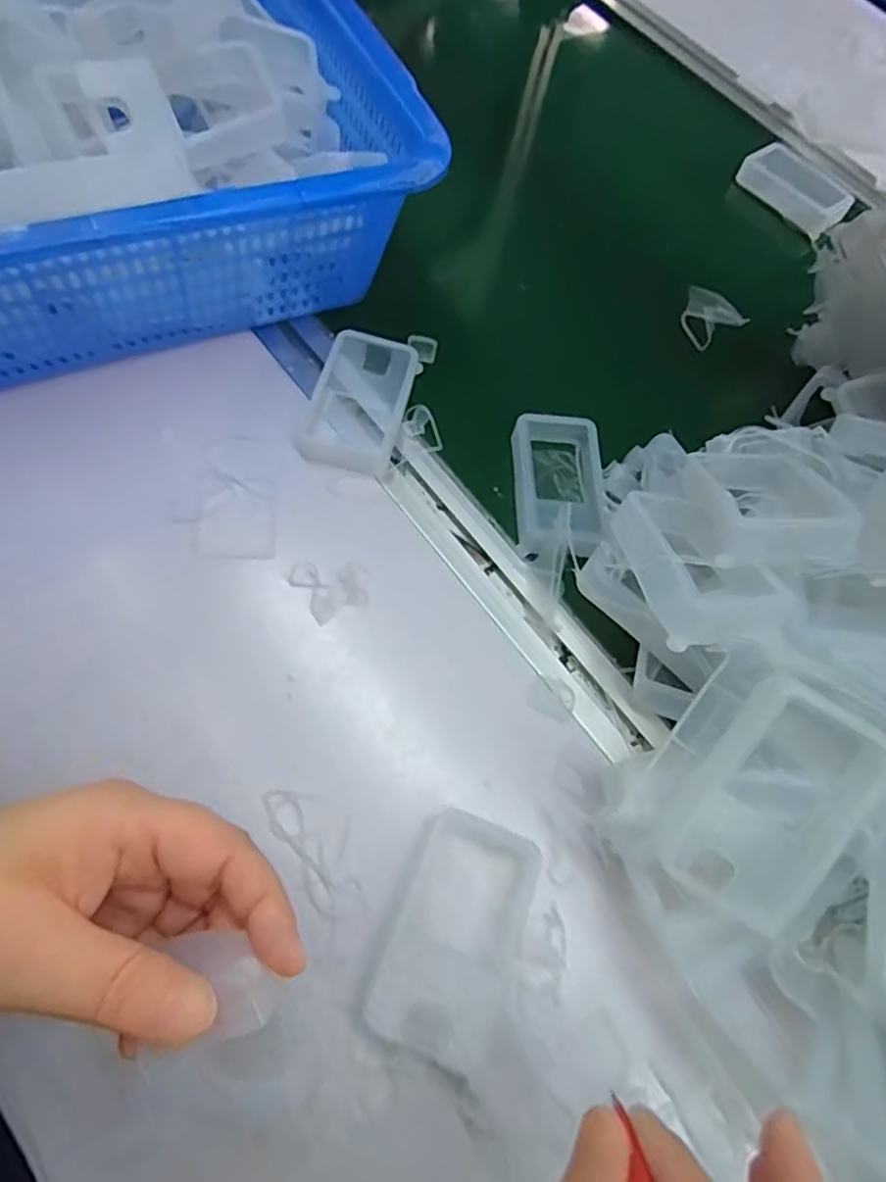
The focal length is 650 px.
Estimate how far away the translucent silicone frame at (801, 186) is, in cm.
58.6
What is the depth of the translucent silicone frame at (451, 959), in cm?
28.7
